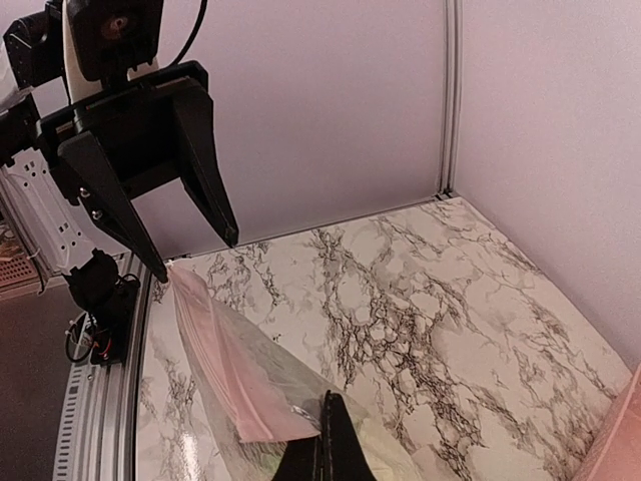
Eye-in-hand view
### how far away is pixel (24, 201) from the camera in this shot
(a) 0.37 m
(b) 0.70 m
a

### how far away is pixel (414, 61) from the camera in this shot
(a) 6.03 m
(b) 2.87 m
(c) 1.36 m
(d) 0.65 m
d

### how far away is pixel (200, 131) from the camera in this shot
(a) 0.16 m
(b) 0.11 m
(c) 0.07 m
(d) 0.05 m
a

